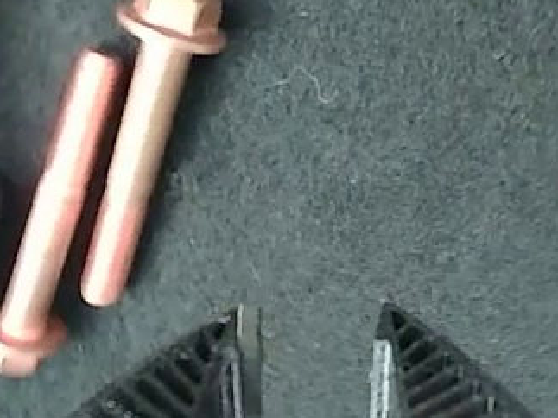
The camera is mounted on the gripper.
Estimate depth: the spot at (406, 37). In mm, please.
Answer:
157 mm.
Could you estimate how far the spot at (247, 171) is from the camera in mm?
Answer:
170 mm.
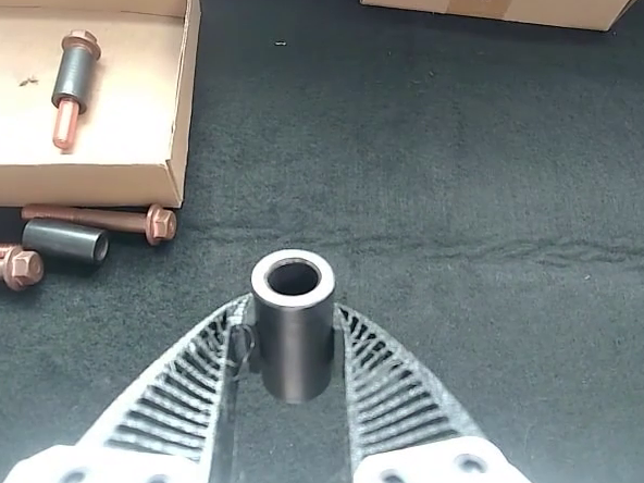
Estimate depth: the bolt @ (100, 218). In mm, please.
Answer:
249 mm.
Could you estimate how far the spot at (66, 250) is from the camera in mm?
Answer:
239 mm.
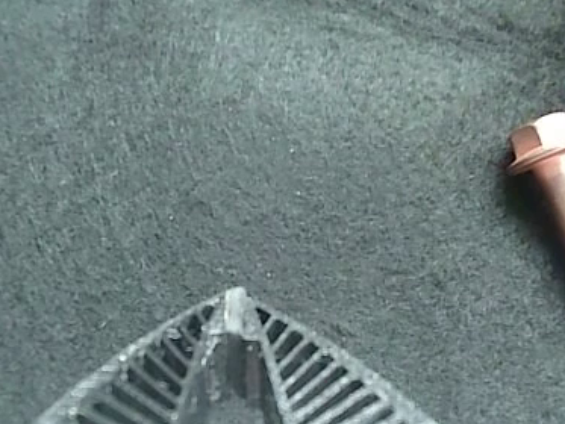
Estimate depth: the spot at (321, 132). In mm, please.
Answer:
160 mm.
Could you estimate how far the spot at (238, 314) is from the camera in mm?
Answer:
118 mm.
